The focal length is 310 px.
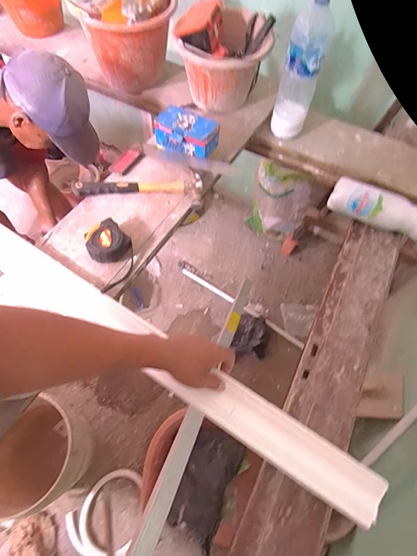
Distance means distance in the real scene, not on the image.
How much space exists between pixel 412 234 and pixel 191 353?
677 millimetres

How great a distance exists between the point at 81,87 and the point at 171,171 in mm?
296

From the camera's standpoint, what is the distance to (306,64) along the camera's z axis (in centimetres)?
68.7

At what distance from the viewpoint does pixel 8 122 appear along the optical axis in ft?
2.510

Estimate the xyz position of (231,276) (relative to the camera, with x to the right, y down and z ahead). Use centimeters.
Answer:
(11.8, -0.8, 156.1)

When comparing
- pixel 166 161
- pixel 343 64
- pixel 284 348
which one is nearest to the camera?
pixel 166 161

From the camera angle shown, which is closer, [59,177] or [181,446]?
[181,446]

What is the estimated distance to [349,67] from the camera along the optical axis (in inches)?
41.63

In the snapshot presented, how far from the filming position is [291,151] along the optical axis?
2.837ft

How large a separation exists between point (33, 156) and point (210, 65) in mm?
784

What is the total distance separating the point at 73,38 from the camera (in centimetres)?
106.5

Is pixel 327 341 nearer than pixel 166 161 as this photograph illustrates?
Yes

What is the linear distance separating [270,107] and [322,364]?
691 millimetres

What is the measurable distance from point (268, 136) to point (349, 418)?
721mm

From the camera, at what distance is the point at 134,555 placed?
1.503 ft

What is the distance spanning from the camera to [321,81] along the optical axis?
110.4 centimetres

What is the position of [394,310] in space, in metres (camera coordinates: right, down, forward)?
(0.798, 0.141, 1.337)

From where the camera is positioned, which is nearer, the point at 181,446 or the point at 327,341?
the point at 181,446

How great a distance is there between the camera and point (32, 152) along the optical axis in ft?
3.733

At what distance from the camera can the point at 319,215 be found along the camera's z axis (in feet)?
4.432

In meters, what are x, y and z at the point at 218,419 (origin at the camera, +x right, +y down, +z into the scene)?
(0.016, 0.227, 0.493)

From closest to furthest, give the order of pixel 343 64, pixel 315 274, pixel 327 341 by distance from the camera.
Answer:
pixel 327 341 < pixel 343 64 < pixel 315 274

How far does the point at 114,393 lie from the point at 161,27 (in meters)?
1.215
